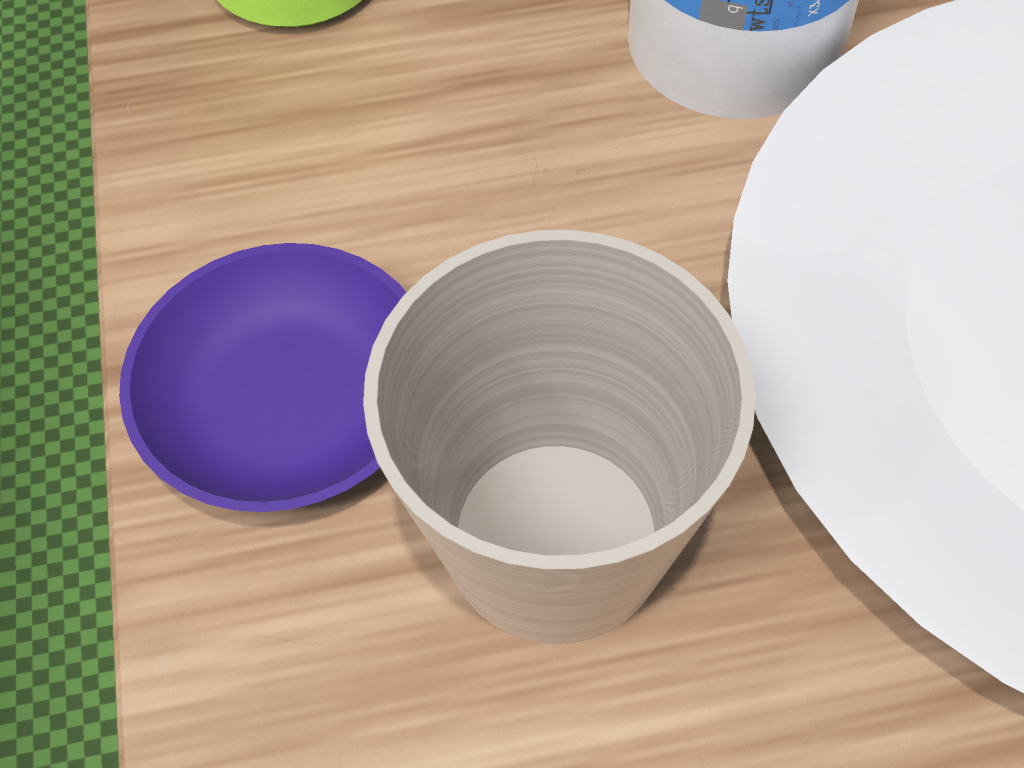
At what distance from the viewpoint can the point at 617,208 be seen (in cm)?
41.0

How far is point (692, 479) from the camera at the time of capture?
1.022 feet

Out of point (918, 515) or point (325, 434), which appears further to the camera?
point (325, 434)

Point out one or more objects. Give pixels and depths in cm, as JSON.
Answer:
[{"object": "cup", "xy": [558, 423], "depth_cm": 35.3}]

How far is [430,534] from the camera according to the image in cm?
27.3

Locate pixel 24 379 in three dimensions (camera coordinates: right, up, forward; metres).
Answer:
(-0.449, 0.004, 1.162)

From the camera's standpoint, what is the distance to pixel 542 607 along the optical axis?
29.3 cm

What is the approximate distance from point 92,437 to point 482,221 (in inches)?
32.09

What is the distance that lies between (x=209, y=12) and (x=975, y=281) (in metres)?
0.28

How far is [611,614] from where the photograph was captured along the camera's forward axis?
0.31 metres

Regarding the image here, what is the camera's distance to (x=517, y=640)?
33.7 cm

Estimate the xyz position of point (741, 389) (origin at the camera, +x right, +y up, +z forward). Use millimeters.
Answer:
(50, -1, 277)

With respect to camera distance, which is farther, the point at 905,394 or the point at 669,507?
the point at 905,394

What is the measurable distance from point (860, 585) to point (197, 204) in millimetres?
240

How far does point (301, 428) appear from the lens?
36.7 cm

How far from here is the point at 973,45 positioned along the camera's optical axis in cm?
41.8

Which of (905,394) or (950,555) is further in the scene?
(905,394)

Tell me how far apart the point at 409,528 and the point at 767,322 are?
118mm
